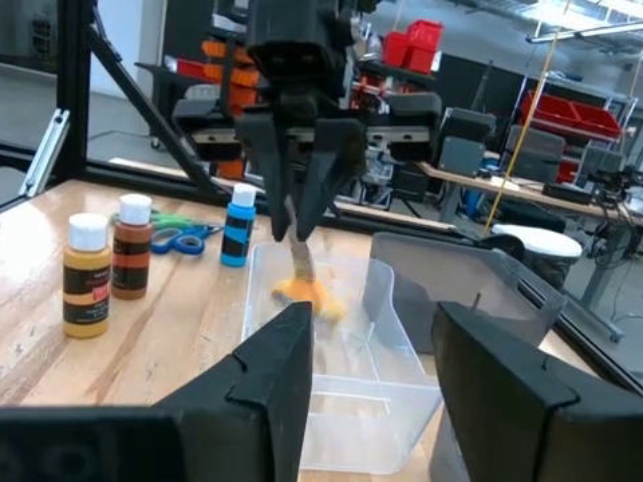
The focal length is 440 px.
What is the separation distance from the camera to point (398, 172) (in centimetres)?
245.2

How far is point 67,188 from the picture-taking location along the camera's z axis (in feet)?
2.203

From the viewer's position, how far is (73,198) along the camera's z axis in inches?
25.04

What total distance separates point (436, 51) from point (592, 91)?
3221mm

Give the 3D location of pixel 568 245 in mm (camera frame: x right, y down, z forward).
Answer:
(1230, 24, 2109)

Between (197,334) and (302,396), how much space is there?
33.1cm

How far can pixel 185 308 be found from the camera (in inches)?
16.90

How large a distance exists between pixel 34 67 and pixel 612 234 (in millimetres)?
5706

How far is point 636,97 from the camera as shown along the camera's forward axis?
445.5 centimetres

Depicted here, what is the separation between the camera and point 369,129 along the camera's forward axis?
0.967 ft

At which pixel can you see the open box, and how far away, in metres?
(354, 351), 0.413 metres

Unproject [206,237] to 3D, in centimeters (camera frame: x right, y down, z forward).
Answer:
(-15.7, -0.5, 59.6)

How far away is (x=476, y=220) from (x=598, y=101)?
2.391 metres

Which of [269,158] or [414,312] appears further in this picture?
[414,312]

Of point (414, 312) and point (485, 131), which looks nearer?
point (414, 312)

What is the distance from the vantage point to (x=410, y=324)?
0.427 metres

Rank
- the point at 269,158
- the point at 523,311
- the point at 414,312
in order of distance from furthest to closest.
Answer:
the point at 523,311
the point at 414,312
the point at 269,158

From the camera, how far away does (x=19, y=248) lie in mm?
468
